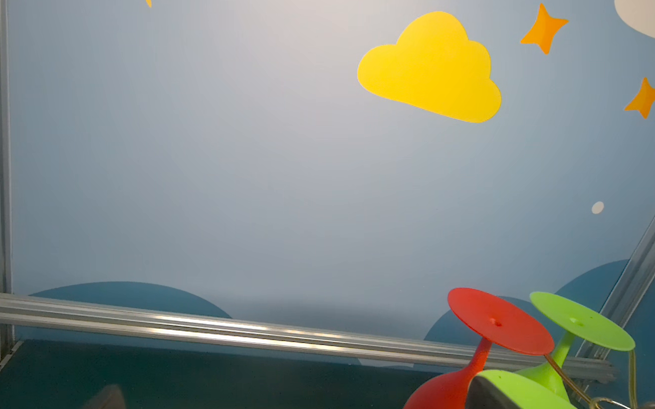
Is the separation between the spot at (7, 157) and the camera under 0.8 meters? Write 1 for yes and 0 for no.
1

Answer this for the image: the spot at (420, 269) closer to the camera than the spot at (51, 305)? Write 1 for yes and 0 for no.
0

How far does the spot at (76, 23) lie from the point of view of this shot (m)? Reply in plain English.
Roughly 0.392 meters from the viewpoint.

